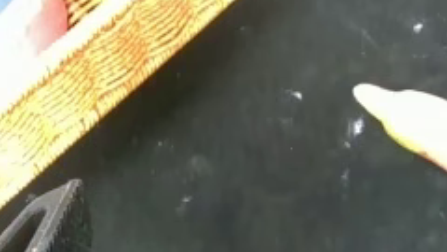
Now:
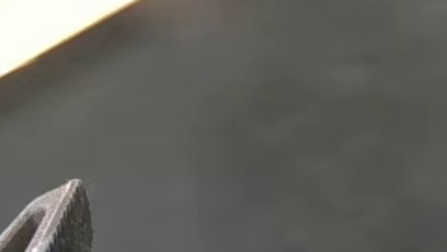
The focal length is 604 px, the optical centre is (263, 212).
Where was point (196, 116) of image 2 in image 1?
out of view
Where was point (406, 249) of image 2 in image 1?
out of view
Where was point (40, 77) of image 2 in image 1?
out of view
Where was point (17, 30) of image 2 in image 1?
out of view
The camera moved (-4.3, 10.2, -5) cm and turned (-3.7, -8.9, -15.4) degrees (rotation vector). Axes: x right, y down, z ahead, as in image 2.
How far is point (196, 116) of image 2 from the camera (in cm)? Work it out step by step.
In image 1: out of view, so can't triangulate
Depth by eye ≈ 34.6 cm
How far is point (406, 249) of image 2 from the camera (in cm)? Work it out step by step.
In image 1: out of view, so can't triangulate
Depth by eye ≈ 31.8 cm
